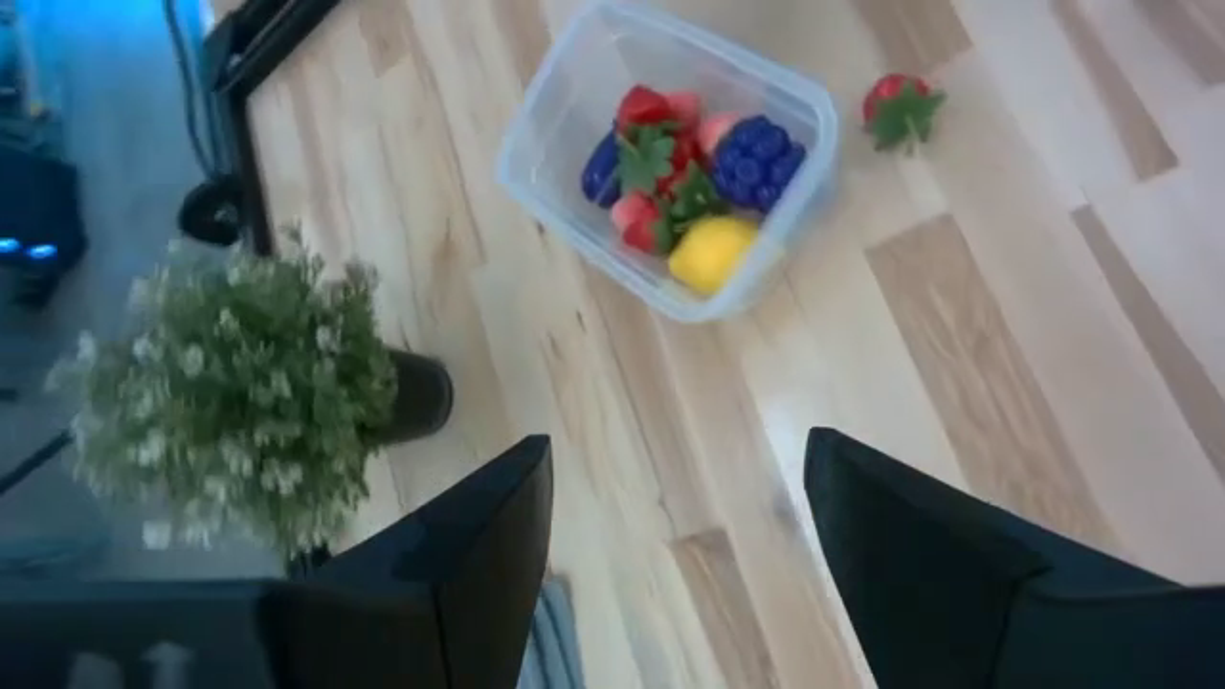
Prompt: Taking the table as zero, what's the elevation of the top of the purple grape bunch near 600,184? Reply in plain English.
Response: It reaches 0.036 m.

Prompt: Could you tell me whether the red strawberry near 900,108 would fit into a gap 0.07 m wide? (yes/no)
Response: Yes

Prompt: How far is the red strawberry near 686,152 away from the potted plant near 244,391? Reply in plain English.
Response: Best guess: 0.273 m.

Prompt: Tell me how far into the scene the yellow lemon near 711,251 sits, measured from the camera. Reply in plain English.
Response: Roughly 0.336 m.

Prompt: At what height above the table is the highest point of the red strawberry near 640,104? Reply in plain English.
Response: It reaches 0.051 m.

